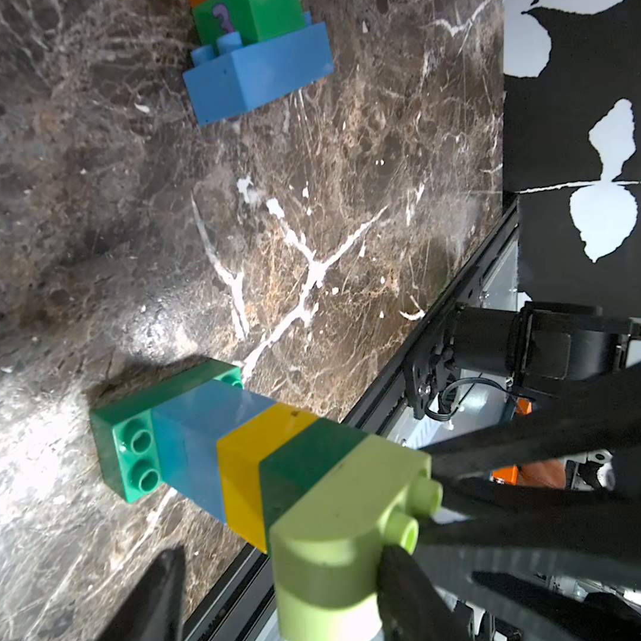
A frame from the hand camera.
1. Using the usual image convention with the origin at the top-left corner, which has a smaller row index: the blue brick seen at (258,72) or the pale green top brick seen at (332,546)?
The blue brick.
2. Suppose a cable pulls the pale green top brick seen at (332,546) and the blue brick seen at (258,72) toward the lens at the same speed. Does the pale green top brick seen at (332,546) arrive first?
Yes.
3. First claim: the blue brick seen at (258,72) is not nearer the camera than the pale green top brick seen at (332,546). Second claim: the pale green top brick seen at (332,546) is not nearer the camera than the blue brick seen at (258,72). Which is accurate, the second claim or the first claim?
The first claim.
